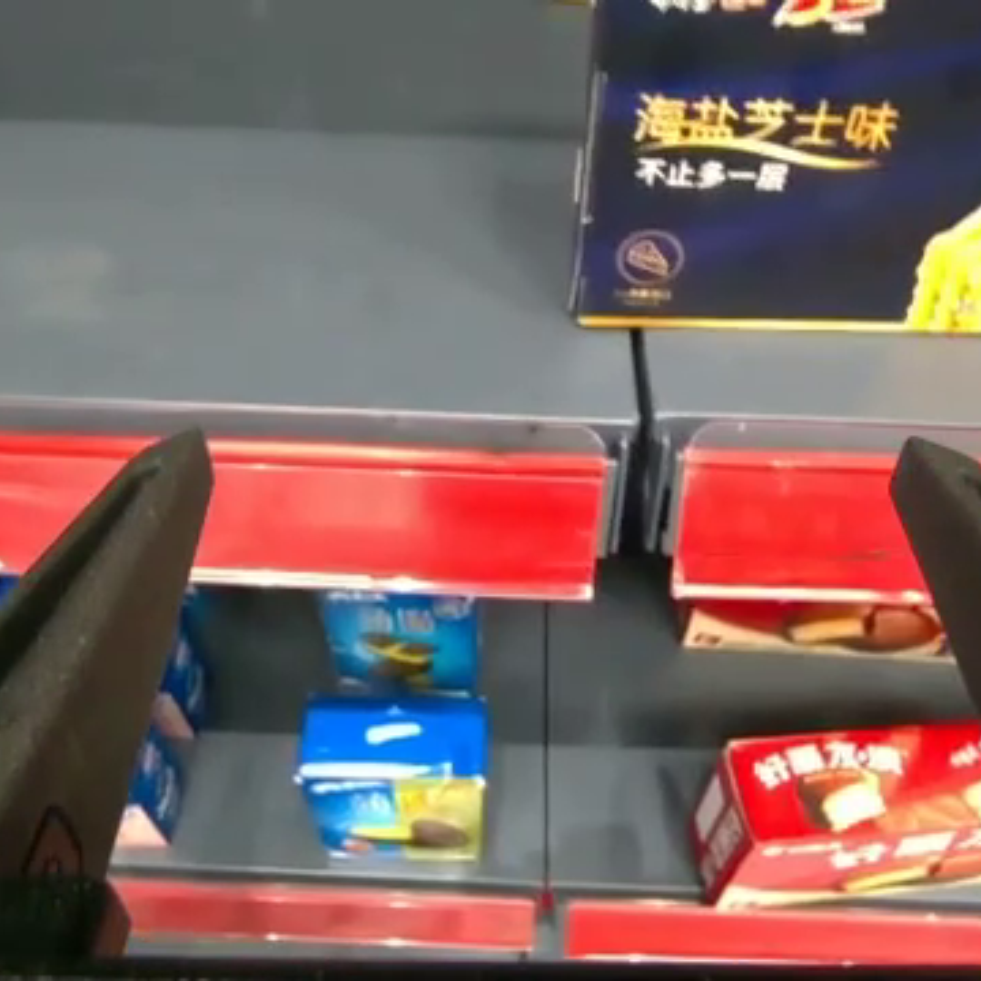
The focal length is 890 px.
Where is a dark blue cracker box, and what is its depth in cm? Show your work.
Pixel: (393, 750)
Endpoints: (298, 779), (483, 779)
Size in the image = 483 - 298 = 185 px
Physical size ~ 9.5 cm
Depth = focal length * physical size / size in the image = 890 * 9.5 / 185 = 45.7 cm
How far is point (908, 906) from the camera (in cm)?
52.2
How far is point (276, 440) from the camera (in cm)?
22.8
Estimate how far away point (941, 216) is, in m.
0.218
